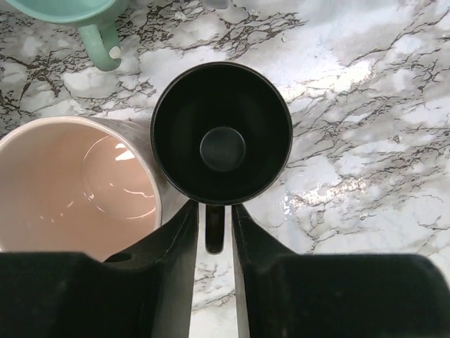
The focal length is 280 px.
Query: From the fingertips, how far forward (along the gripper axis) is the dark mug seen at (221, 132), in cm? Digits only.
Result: 5.8
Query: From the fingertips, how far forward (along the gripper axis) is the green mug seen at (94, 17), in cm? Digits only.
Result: 7.6
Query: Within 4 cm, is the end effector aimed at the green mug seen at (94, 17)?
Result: Nope
